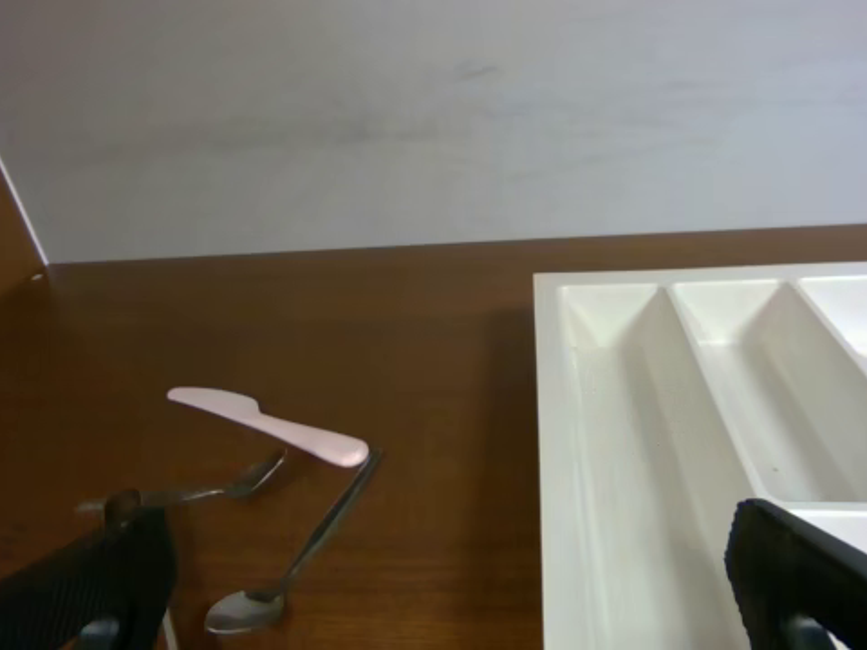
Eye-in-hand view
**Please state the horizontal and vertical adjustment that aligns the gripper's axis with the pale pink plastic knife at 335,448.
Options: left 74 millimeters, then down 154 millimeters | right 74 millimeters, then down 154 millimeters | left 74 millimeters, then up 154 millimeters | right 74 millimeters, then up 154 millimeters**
left 74 millimeters, then down 154 millimeters

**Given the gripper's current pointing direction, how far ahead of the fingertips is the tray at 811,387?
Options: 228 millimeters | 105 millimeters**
228 millimeters

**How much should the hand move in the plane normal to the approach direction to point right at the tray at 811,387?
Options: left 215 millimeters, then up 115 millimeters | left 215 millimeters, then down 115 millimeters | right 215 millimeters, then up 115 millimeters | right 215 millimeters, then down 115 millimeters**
right 215 millimeters, then down 115 millimeters

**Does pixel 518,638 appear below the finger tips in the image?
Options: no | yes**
yes

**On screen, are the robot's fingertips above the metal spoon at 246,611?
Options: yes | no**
yes

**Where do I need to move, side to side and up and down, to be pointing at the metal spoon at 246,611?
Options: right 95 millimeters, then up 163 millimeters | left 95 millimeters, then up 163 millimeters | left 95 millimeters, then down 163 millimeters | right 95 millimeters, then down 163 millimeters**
left 95 millimeters, then down 163 millimeters

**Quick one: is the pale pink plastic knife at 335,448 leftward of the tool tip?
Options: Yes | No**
Yes

